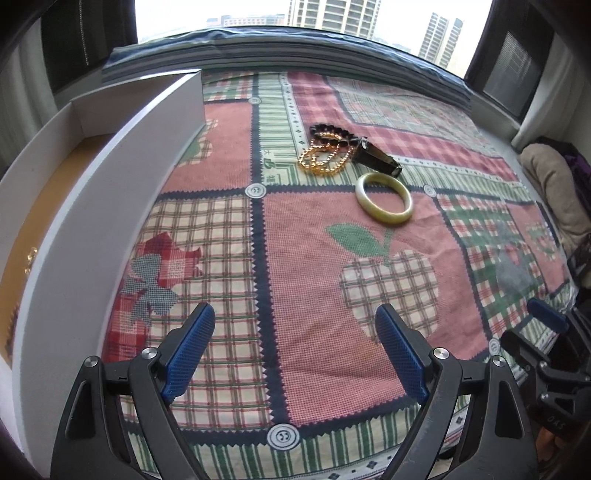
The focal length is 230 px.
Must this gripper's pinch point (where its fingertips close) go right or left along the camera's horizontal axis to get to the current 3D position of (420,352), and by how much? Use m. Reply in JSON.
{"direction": "right", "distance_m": 0.049}

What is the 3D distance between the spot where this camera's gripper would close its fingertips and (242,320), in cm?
6.5

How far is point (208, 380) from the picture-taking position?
14.4 centimetres

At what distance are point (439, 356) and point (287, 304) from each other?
0.443 feet

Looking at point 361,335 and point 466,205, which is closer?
point 361,335

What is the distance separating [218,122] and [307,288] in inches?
11.64

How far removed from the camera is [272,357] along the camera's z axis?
161mm

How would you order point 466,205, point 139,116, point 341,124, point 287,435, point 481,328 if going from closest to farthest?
point 287,435
point 139,116
point 481,328
point 466,205
point 341,124

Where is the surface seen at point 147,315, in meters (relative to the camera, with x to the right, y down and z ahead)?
(-0.127, 0.062, 0.162)

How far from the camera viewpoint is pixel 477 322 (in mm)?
188

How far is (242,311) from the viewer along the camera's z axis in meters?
0.18

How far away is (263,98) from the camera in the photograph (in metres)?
0.37

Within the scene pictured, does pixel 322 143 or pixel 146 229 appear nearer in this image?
pixel 146 229

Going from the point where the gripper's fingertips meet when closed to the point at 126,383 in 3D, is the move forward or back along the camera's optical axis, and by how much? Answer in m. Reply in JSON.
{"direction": "back", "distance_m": 0.077}

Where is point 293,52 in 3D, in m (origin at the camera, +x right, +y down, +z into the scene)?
(0.001, -0.486, 0.426)

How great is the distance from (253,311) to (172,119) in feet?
0.77

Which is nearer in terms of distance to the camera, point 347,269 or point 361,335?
point 361,335

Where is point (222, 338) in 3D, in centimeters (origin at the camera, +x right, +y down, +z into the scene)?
(-5.6, 7.4, 16.4)

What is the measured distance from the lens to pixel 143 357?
64 mm

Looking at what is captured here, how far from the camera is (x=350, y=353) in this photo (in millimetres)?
169

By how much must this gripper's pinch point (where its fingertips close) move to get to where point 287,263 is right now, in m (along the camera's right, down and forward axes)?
(-0.006, -0.017, 0.076)

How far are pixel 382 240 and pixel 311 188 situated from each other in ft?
0.33

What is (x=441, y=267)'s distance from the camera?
0.22m

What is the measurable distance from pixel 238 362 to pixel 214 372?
2.1 centimetres

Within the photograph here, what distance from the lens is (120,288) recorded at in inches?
6.51

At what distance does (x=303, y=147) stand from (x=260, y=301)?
222mm

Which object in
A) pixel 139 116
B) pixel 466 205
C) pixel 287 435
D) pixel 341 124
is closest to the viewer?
pixel 287 435
